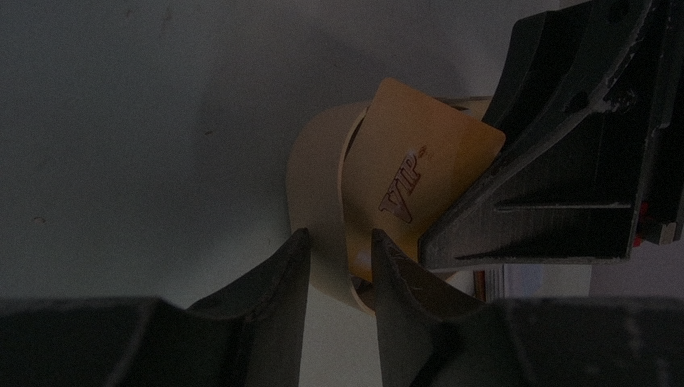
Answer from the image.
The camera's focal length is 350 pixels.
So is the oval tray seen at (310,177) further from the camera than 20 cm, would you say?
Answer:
No
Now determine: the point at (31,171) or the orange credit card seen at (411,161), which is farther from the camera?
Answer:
The orange credit card seen at (411,161)
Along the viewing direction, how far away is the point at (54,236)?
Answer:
10.9 cm
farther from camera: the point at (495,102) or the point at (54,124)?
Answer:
The point at (495,102)
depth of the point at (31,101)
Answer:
10.3 cm
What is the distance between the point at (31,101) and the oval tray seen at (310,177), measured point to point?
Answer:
9.3 cm
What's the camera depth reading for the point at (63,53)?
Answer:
10.7 cm
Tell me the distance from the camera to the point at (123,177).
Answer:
12.1 cm
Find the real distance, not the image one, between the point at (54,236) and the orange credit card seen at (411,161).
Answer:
12.6 cm
